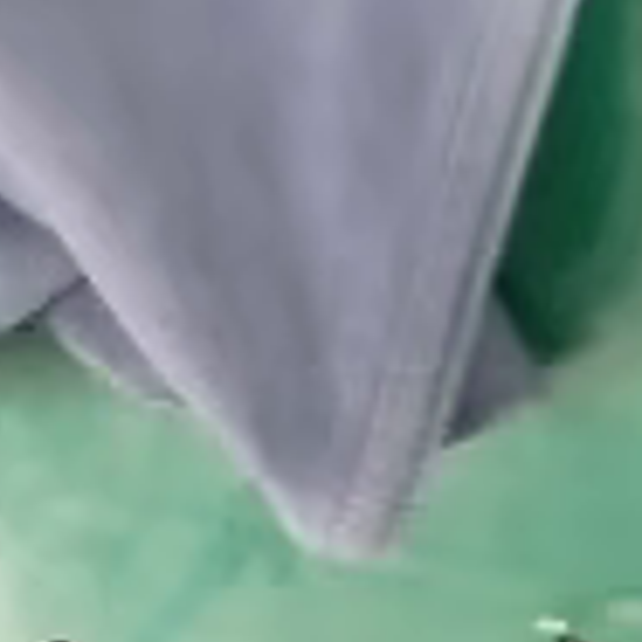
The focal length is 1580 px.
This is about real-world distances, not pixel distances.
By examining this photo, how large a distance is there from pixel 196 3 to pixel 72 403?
0.085 metres

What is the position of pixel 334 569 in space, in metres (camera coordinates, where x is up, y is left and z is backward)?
(-0.041, -0.002, -0.261)

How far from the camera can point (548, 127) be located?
0.206 m

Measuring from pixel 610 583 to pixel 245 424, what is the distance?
62 mm

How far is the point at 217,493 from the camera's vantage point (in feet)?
0.857

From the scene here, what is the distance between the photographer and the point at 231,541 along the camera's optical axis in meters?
0.266

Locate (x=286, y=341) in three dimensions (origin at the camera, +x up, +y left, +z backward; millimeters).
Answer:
(-3, 5, -222)

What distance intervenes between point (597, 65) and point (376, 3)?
1.11 inches

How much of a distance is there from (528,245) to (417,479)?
1.52 inches

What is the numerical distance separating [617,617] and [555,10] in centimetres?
9.7

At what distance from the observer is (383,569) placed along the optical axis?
257mm

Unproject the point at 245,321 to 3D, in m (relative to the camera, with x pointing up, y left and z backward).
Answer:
(0.000, 0.011, -0.220)

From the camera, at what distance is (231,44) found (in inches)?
8.07

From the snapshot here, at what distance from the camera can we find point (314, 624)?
0.268 m

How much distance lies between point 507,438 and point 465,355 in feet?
0.069

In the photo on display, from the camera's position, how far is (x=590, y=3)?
0.642ft

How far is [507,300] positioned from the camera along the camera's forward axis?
222 millimetres

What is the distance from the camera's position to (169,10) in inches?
7.98
